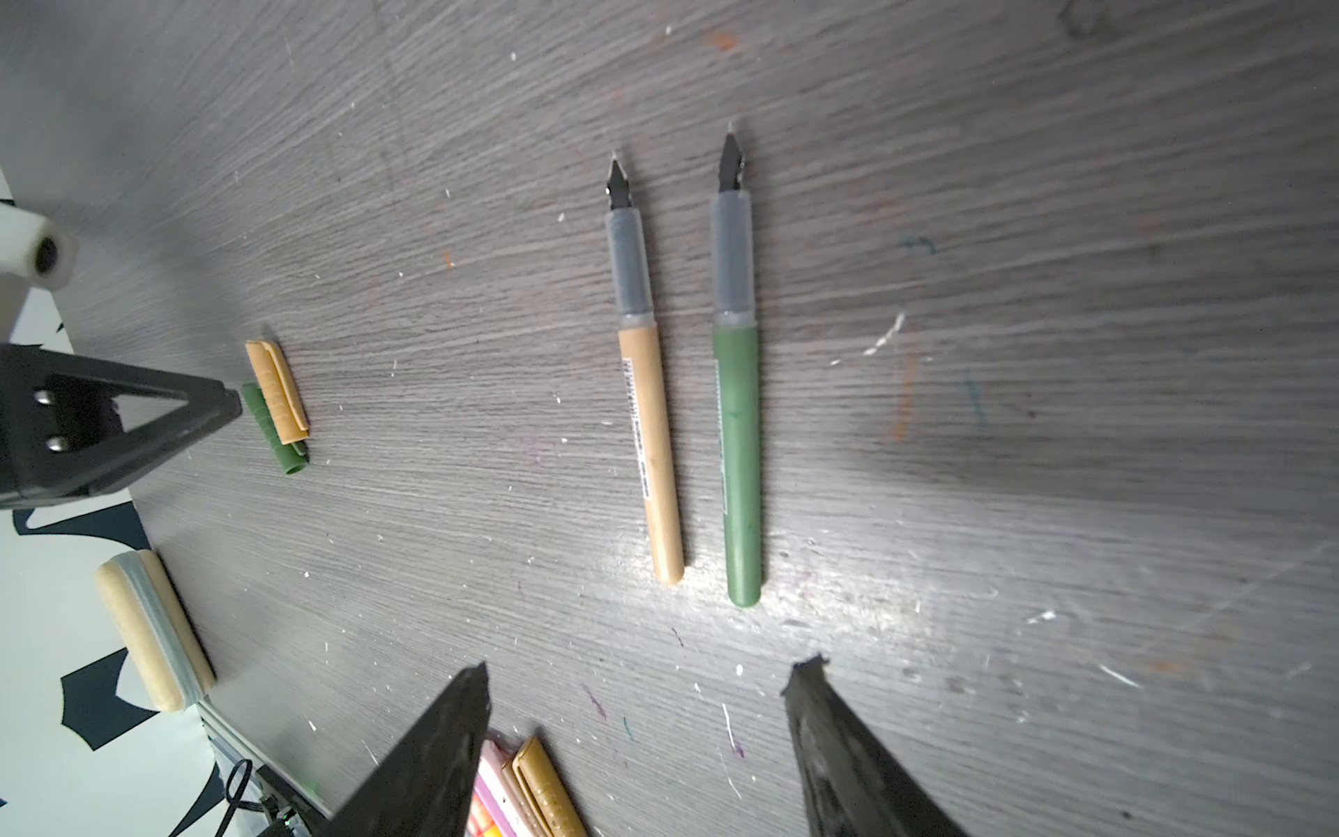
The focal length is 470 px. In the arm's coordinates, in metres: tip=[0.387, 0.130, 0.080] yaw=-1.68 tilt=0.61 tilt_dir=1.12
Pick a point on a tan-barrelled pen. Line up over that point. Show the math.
Tan-barrelled pen: at (649, 448)
Where the gripper would land: (740, 555)
Offset right in the picture ~ -0.029 m
Offset up in the picture ~ 0.028 m
Picture right, in the arm's axes = (cos(yaw), sin(yaw)) = (cos(-1.68), sin(-1.68)) = (-0.109, -0.994)
Picture up, in the arm's axes = (-sin(yaw), cos(yaw)) = (0.994, -0.109)
Move = offset right * picture right + offset up * picture up = -0.029 * (-0.109, -0.994) + 0.028 * (0.994, -0.109) = (0.031, 0.026) m
Goal = tip + move = (0.387, 0.130) + (0.031, 0.026) = (0.418, 0.156) m
Length of the move = sqrt(0.031**2 + 0.026**2) = 0.040 m
Lined up before moving (within 0.02 m)? 0.040 >= 0.02, so no
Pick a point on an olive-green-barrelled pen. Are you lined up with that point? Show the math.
Olive-green-barrelled pen: at (740, 448)
Where the gripper would land: (740, 555)
Offset right in the picture ~ -0.001 m
Offset up in the picture ~ 0.032 m
Picture right, in the arm's axes = (cos(yaw), sin(yaw)) = (cos(-1.68), sin(-1.68)) = (-0.109, -0.994)
Picture up, in the arm's axes = (-sin(yaw), cos(yaw)) = (0.994, -0.109)
Move = offset right * picture right + offset up * picture up = -0.001 * (-0.109, -0.994) + 0.032 * (0.994, -0.109) = (0.032, -0.002) m
Goal = tip + move = (0.387, 0.130) + (0.032, -0.002) = (0.419, 0.128) m
Length of the move = sqrt(0.032**2 + (-0.002)**2) = 0.032 m
Lined up (within 0.02 m)? 0.032 >= 0.02, so no
